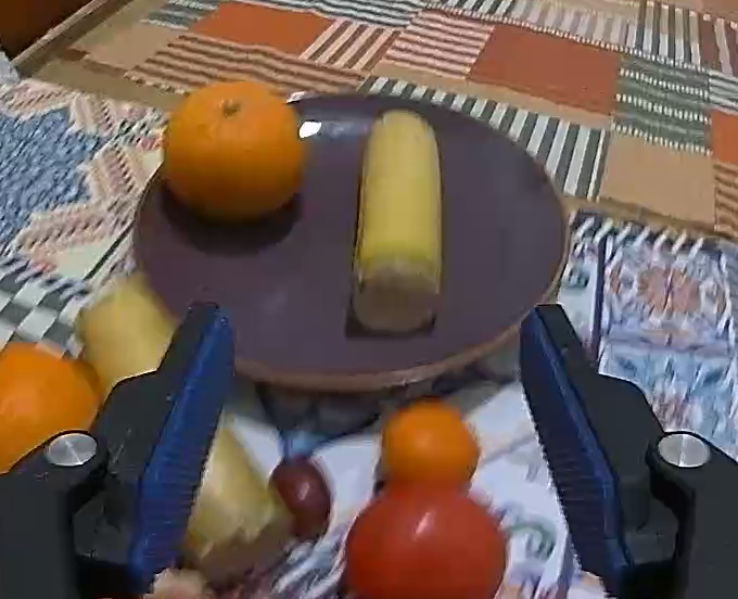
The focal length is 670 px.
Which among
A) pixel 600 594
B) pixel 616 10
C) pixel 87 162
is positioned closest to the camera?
pixel 600 594

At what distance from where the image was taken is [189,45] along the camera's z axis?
2.684 feet

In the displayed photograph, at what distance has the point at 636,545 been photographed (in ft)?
0.216

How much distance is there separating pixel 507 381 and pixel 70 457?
0.214 metres

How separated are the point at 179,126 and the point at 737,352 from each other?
272 millimetres

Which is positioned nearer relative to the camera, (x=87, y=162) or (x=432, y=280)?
(x=432, y=280)

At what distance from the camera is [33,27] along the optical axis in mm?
797

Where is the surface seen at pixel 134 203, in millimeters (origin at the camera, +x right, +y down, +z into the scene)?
(-125, -48, 339)

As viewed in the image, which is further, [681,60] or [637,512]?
[681,60]

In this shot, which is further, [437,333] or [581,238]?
[581,238]

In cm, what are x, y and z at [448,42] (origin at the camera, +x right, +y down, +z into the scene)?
(10.5, -33.1, 82.5)

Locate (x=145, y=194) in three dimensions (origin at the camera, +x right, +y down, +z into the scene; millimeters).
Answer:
(-106, -47, 305)

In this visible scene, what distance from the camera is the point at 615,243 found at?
321 millimetres

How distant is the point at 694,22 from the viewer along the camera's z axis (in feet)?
2.961

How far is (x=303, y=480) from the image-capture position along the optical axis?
0.221 m

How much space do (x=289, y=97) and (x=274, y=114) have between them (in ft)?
1.563

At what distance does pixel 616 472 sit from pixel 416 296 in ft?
0.614

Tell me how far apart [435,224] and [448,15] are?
0.713 meters

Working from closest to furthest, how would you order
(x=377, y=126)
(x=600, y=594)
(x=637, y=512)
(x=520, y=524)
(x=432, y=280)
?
(x=637, y=512) → (x=600, y=594) → (x=520, y=524) → (x=432, y=280) → (x=377, y=126)

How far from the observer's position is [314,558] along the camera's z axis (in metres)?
0.217

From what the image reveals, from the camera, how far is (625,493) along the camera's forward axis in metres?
0.071

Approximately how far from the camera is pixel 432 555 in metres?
0.179

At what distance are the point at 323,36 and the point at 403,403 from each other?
2.267 feet
